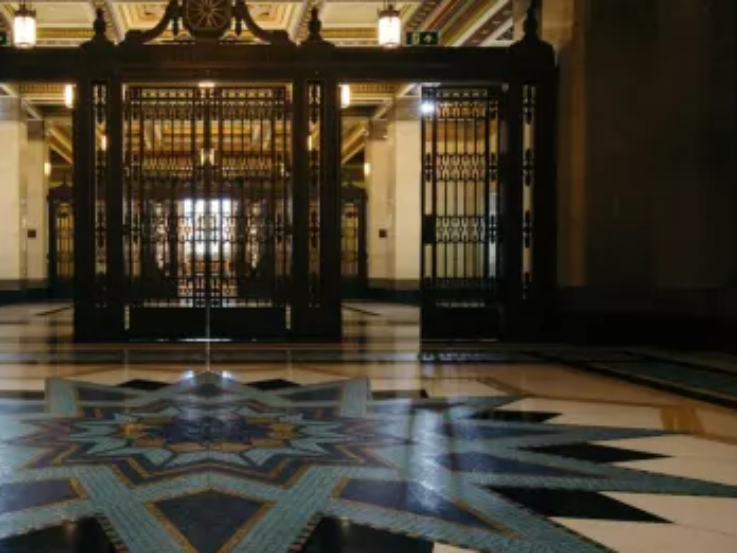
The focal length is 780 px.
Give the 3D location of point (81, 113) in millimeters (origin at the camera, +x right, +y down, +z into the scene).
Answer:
(-2679, -1520, 6825)

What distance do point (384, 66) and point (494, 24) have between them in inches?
181

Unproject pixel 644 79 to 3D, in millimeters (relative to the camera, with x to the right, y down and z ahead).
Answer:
(2277, -1687, 6996)

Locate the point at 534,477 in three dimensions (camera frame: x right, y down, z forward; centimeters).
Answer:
(52, 66, 275)

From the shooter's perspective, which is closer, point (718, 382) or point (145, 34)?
point (718, 382)

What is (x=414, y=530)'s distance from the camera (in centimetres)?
214

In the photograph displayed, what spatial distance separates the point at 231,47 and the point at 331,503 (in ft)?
18.2

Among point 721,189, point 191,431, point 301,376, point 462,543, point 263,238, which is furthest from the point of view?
point 263,238

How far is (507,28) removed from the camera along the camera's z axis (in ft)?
37.6

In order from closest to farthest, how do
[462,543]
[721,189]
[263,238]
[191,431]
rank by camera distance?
[462,543] < [191,431] < [721,189] < [263,238]

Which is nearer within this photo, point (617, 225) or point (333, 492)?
point (333, 492)

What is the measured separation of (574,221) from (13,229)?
11.5 meters

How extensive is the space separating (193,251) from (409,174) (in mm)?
8188

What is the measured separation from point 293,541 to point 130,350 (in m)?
4.47

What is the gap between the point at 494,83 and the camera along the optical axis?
7.56m

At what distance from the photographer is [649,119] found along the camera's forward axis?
22.9ft

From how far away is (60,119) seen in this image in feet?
50.2

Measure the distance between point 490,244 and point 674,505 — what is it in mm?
5890

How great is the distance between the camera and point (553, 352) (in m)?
6.52

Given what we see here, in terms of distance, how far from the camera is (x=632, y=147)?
702 cm

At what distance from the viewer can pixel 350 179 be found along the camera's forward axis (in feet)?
57.8

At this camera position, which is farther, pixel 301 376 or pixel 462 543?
pixel 301 376

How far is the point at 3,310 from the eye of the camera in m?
11.7
